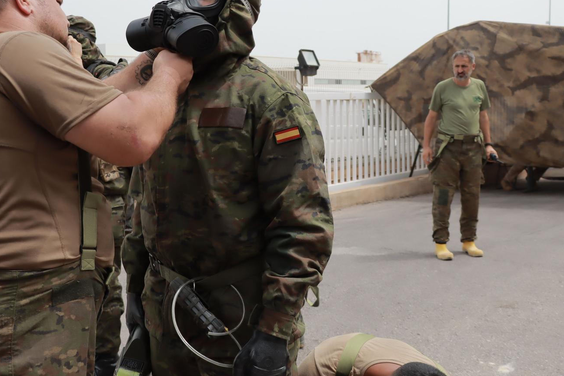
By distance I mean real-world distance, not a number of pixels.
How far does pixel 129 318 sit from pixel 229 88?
86 centimetres

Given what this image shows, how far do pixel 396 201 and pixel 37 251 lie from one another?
8942 millimetres

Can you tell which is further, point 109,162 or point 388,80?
point 388,80

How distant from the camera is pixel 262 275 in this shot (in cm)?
183

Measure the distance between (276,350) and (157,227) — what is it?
0.53 meters

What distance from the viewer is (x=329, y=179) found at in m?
9.60

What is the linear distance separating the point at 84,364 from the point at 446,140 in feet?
17.3

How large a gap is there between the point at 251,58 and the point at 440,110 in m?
4.90

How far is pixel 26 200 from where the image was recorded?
1492 mm

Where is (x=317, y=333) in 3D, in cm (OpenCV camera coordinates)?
(22, 95, 420)

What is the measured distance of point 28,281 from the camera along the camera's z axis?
4.95ft

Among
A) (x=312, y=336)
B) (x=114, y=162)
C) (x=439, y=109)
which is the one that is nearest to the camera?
(x=114, y=162)

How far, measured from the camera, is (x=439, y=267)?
5951 mm

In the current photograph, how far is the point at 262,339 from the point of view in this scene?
5.73 feet

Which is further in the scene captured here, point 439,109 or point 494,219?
point 494,219

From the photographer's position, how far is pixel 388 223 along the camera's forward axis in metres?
8.26

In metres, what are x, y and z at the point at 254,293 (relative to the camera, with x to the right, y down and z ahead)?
(-0.08, 0.31, 1.88)

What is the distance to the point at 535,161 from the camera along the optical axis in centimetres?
1002

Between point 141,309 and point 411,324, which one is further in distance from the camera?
point 411,324

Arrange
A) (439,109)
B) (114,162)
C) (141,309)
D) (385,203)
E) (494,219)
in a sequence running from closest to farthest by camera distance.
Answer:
(114,162)
(141,309)
(439,109)
(494,219)
(385,203)

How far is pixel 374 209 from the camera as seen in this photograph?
934 cm

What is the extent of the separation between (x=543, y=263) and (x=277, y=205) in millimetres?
4868

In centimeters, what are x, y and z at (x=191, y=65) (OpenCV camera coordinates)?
(-25, -33, 170)
